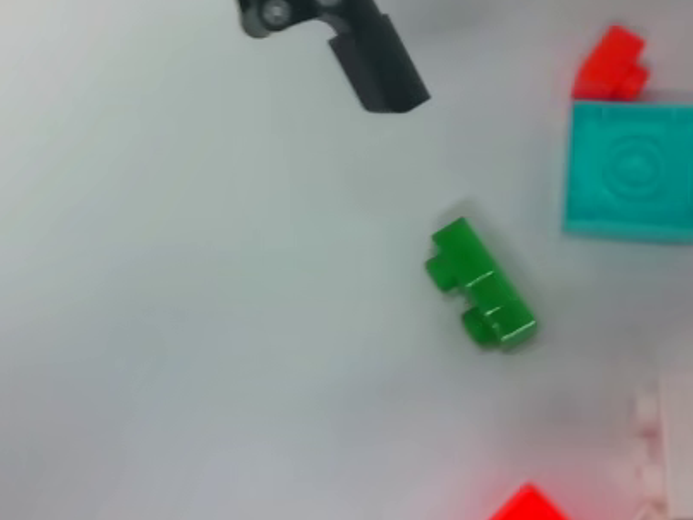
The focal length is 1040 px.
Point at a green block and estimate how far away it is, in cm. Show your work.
Location: (479, 289)
Opposite edges: (438, 230), (515, 345)
Apparent size = sqrt((515 - 438)^2 + (345 - 230)^2) = 138 px
Physical size ≈ 3.2 cm
Distance from the camera = focal length * physical size / apparent size = 1040 * 3.2 / 138 = 24.1 cm
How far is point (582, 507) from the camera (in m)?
0.237
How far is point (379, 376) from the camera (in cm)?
25.3
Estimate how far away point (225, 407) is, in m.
0.258
